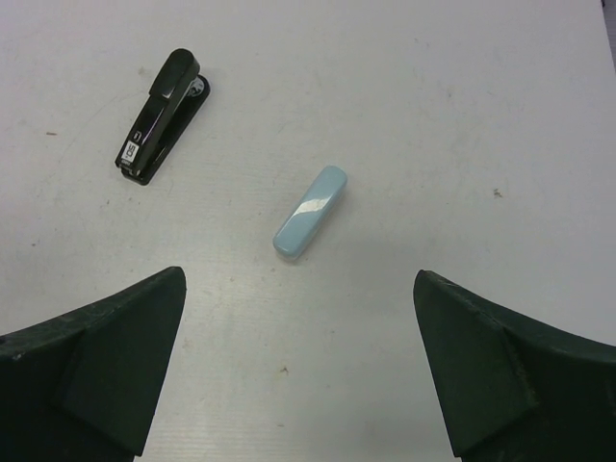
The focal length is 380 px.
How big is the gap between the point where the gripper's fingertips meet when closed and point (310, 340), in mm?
252

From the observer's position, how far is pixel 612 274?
423 millimetres

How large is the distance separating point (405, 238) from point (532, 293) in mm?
150

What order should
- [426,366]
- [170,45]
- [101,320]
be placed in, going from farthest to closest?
[170,45]
[426,366]
[101,320]

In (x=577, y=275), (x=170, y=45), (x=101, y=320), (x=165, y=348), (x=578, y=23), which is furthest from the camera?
(x=578, y=23)

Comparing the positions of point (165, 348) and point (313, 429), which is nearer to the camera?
point (165, 348)

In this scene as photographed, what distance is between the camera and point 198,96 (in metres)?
0.451

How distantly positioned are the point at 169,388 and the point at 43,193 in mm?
252

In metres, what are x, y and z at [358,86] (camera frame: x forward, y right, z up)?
(0.475, 0.066, 0.181)

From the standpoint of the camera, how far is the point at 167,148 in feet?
1.412

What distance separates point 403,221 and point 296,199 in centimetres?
12.3

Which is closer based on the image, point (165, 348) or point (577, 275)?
point (165, 348)

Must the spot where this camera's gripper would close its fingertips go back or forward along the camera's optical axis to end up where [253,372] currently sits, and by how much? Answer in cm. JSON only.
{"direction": "forward", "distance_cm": 22.1}

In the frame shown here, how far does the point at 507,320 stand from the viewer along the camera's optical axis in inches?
3.58

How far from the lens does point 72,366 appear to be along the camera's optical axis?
0.077 m

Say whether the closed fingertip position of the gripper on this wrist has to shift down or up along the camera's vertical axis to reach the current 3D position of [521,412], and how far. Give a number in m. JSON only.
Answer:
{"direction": "down", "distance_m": 0.019}

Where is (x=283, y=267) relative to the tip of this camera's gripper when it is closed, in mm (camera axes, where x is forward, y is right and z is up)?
(254, -21, -21)

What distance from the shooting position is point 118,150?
0.431 m

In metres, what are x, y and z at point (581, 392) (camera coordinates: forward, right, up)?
(0.060, 0.044, -0.026)

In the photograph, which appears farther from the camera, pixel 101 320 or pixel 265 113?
pixel 265 113

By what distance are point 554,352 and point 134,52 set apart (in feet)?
1.767

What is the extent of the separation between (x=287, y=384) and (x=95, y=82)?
16.35 inches

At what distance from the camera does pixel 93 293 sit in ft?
1.256

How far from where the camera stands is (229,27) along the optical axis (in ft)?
1.609

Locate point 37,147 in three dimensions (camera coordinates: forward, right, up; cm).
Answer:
(42.6, -30.6, 9.3)

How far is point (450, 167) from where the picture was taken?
1.475 ft

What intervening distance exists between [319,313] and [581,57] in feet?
1.643
